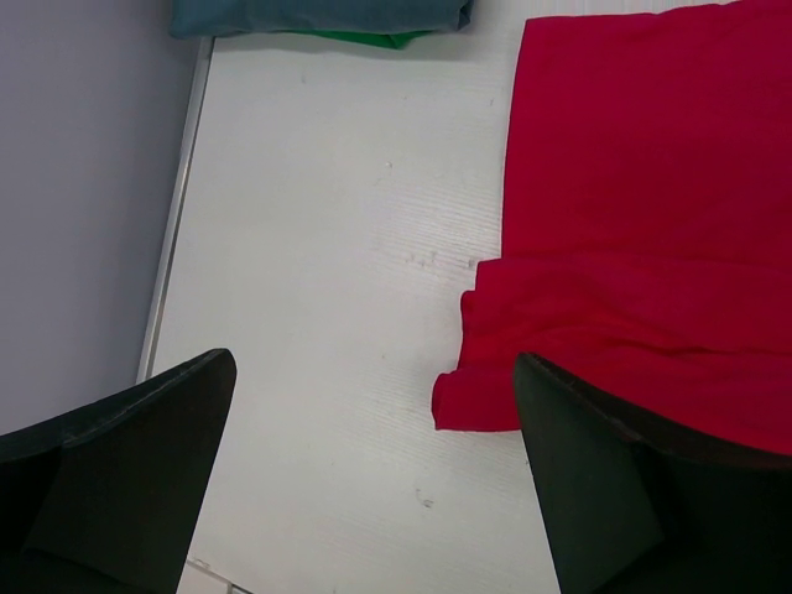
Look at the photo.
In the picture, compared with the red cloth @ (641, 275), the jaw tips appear lower.
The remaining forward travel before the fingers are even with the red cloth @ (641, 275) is 13.6 centimeters.
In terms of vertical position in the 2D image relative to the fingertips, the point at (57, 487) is further down.
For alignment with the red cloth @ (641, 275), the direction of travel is right.
